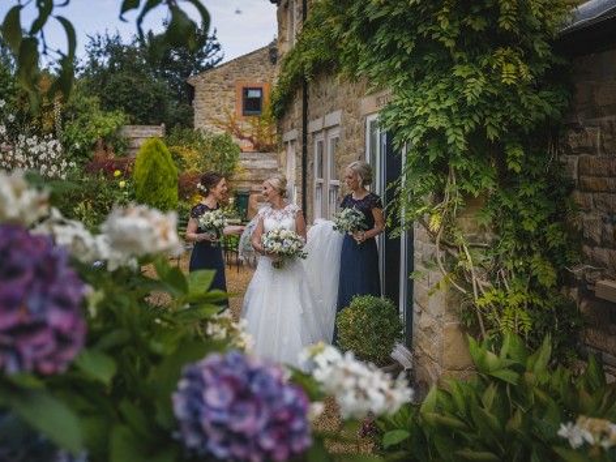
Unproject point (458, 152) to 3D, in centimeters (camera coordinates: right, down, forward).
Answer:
(98, -51, 447)

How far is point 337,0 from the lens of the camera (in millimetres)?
6470

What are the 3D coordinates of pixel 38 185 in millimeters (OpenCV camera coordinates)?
(-526, -88, 1306)

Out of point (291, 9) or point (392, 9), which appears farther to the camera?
point (291, 9)

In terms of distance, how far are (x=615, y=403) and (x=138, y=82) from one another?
109ft

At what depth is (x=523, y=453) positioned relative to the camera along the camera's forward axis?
2.21m

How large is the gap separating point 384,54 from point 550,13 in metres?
1.11

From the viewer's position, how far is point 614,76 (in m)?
4.05

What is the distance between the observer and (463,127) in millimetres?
4598

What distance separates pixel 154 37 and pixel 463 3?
3.17 metres

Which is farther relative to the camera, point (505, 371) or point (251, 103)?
point (251, 103)

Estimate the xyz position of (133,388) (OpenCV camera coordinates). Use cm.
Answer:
(-32, 29, 125)

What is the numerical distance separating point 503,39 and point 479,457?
3287 millimetres

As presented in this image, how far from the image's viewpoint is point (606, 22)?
12.5ft

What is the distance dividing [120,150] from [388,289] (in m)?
10.7

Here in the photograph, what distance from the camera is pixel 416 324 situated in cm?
551

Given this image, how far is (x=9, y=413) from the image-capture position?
98cm

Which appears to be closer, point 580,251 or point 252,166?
point 580,251

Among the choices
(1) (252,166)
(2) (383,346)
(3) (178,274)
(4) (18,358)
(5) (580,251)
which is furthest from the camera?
(1) (252,166)

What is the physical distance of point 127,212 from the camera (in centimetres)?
127

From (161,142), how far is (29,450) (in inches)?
560

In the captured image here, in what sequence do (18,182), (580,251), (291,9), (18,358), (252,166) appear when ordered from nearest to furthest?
1. (18,358)
2. (18,182)
3. (580,251)
4. (291,9)
5. (252,166)

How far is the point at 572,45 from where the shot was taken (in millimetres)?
4406
